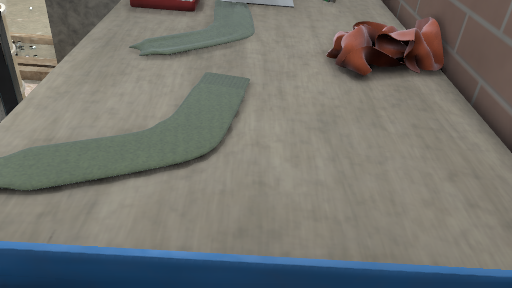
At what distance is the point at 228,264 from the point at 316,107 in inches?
14.47

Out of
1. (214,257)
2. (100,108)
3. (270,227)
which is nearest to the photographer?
(214,257)

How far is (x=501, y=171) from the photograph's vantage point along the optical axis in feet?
1.76

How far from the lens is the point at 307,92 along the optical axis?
682 mm

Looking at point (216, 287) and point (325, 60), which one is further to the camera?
point (325, 60)

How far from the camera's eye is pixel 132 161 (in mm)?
488

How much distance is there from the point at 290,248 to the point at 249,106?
10.89 inches

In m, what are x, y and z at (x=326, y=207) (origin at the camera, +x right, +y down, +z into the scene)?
(0.076, 0.068, 0.456)

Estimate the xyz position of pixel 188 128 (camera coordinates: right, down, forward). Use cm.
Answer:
(-8.8, -2.0, 55.5)

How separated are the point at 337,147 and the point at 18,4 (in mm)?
3868

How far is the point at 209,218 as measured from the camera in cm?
42.9

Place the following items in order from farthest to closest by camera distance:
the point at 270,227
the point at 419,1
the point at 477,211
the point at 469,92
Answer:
the point at 419,1 → the point at 469,92 → the point at 477,211 → the point at 270,227

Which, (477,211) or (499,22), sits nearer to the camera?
(477,211)

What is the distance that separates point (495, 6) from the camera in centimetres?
64.8

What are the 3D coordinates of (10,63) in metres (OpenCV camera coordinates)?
(-0.768, -0.252, 1.329)

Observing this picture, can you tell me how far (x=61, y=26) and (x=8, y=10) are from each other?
5.229ft

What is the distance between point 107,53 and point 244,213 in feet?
1.52

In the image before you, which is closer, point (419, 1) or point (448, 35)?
point (448, 35)

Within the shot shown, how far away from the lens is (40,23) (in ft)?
10.65

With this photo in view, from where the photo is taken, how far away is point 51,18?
2.23 metres

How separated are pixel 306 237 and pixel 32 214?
0.27m

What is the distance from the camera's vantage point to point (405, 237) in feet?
1.40

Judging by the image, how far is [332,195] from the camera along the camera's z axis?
1.553 ft
